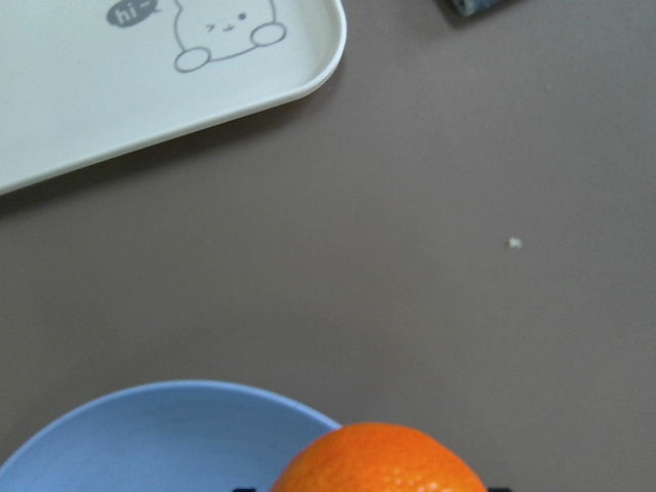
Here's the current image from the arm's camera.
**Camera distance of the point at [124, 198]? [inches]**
It's 9.5 in away.

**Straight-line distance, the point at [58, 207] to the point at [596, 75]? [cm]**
Approximately 27.7 cm.

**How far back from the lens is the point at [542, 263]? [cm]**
It's about 22.1 cm away.

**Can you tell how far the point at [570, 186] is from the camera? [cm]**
The camera is 22.4 cm from the point at [570, 186].

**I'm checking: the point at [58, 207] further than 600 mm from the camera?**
nope

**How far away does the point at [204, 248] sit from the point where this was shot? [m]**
Maybe 0.235 m.

